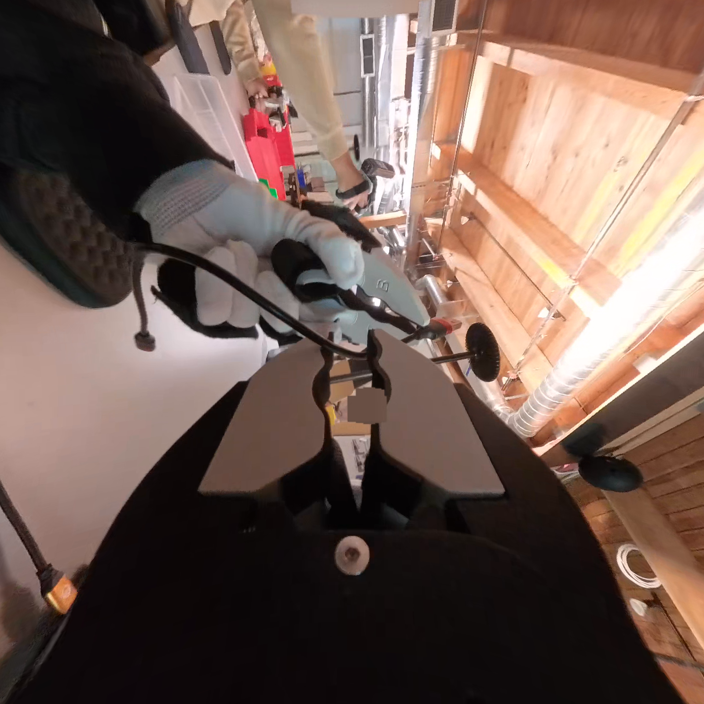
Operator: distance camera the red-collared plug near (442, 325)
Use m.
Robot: 0.169 m
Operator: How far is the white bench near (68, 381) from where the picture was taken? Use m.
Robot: 0.226 m
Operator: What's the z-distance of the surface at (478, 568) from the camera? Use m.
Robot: 0.048 m
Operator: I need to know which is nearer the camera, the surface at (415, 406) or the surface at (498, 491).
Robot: The surface at (498, 491)
